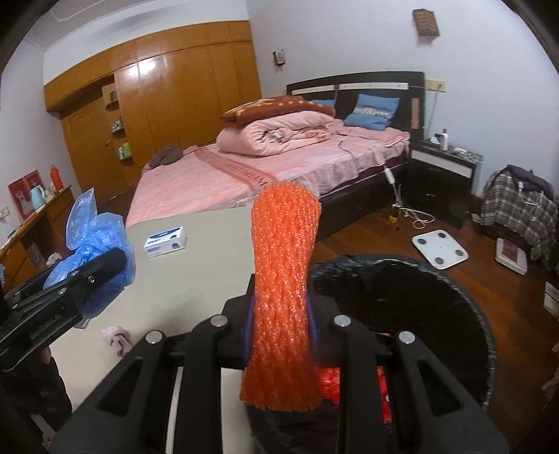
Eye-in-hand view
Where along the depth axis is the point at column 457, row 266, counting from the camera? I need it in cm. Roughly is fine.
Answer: 82
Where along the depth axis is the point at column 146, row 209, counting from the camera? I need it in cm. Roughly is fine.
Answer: 85
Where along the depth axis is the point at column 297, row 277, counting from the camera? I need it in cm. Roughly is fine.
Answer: 10
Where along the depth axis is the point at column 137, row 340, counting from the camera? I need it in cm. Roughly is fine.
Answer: 26
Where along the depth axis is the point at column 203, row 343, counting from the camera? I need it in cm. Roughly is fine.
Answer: 6
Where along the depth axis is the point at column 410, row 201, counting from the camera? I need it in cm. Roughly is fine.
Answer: 133
